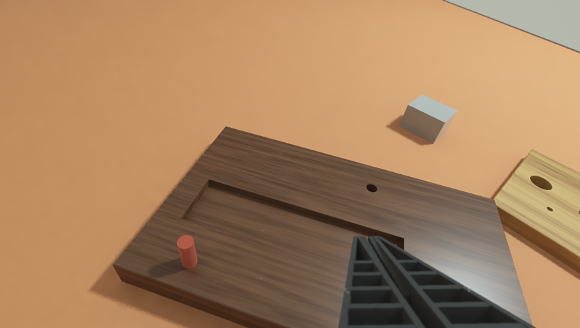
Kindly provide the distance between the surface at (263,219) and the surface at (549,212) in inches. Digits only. 8.7
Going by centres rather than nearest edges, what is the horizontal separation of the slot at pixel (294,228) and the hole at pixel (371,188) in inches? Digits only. 2.7
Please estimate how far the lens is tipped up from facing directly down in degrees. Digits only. 48
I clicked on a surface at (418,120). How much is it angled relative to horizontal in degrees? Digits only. 90
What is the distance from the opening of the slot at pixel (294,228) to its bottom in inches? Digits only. 0.2
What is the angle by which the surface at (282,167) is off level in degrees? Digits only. 0
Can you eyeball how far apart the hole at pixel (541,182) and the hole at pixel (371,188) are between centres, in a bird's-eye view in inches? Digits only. 6.3
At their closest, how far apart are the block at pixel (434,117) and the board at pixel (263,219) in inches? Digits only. 3.2
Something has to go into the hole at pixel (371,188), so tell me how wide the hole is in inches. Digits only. 0.3
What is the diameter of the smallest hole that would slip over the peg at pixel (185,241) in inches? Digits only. 0.3
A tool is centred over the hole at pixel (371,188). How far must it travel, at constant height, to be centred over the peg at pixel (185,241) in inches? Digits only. 5.2
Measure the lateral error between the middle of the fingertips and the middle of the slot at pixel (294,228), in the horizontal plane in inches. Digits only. 1.9
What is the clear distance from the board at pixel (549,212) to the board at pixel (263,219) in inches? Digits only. 0.2
